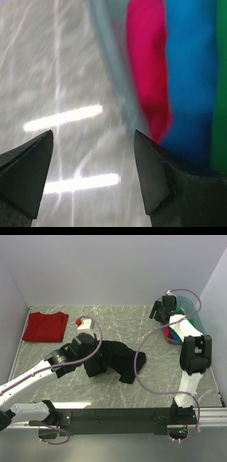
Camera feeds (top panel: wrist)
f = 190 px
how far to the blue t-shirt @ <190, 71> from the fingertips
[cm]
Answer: ~8.4 centimetres
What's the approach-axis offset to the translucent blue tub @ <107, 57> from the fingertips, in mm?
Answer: ~126 millimetres
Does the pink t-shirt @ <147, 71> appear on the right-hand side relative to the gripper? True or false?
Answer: true
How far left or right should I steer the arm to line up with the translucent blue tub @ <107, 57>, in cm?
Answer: right: 1.4 centimetres
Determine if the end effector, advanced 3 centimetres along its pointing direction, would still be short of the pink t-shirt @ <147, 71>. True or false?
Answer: true
